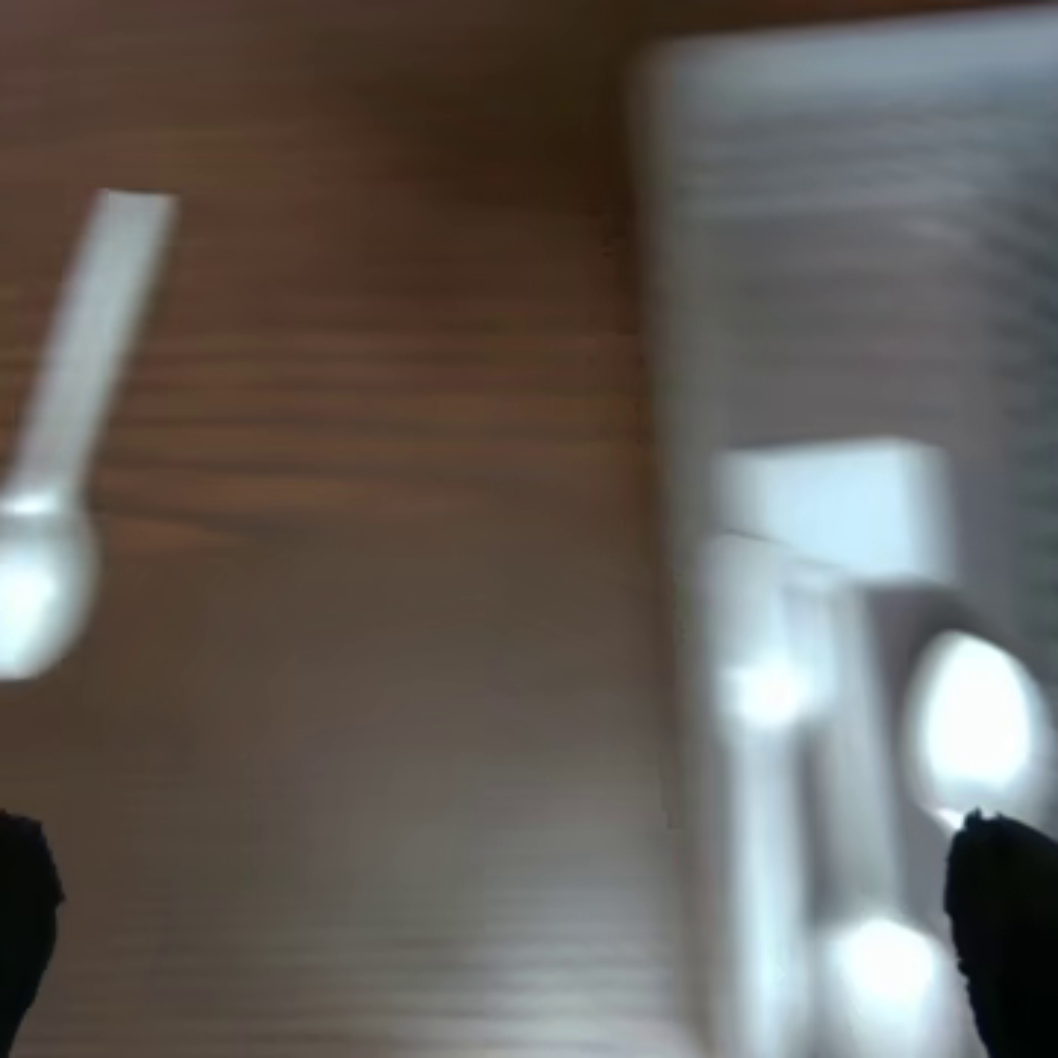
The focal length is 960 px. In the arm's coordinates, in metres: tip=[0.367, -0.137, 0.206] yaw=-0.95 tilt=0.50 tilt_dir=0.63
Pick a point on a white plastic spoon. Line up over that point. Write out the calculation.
White plastic spoon: pixel (24, 553)
Where the gripper would land: (492, 664)
Error right in the image: about -0.152 m
Error up in the image: about 0.035 m
Image right, in the arm's axes = (cos(yaw), sin(yaw)) = (cos(-0.95), sin(-0.95)) = (0.582, -0.813)
Image up, in the arm's axes = (-sin(yaw), cos(yaw)) = (0.813, 0.582)
Move = error right * image right + error up * image up = -0.152 * (0.582, -0.813) + 0.035 * (0.813, 0.582) = (-0.060, 0.144) m
Target = tip + move = (0.367, -0.137) + (-0.060, 0.144) = (0.307, 0.007) m
Length of the move = sqrt((-0.060)^2 + 0.144^2) = 0.156 m
Lined up to begin with (within 0.02 m)? 0.156 >= 0.02, so no
